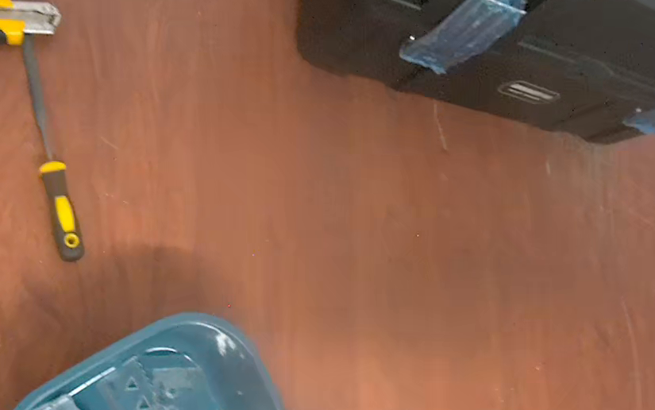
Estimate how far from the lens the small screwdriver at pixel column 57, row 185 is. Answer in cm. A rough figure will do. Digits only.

32

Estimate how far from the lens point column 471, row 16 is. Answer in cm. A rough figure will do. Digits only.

39

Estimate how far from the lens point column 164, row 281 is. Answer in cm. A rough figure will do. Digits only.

35

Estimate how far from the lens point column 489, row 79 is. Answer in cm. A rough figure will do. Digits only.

50

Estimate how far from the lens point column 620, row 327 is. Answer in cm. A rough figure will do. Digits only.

62

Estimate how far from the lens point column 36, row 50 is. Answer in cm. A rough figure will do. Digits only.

34

